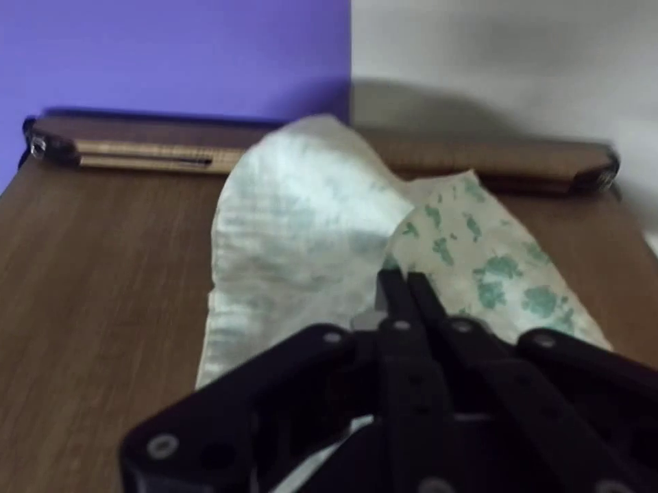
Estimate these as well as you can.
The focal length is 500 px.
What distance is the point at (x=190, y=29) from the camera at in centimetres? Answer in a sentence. The depth of the point at (x=190, y=29) is 33.0cm.
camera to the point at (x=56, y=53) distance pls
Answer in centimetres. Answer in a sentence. Relative to the camera, the point at (x=56, y=53) sits at a depth of 33.0cm.
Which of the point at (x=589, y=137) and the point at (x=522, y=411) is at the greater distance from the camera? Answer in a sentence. Between the point at (x=589, y=137) and the point at (x=522, y=411), the one lying at greater depth is the point at (x=589, y=137).
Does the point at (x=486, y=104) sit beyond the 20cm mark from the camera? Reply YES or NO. YES
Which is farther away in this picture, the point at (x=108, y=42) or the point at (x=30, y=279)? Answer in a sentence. For the point at (x=108, y=42) versus the point at (x=30, y=279), the deeper object is the point at (x=108, y=42).
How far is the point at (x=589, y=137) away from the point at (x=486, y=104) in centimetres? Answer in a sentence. The distance separating the point at (x=589, y=137) and the point at (x=486, y=104) is roughly 8.3cm.
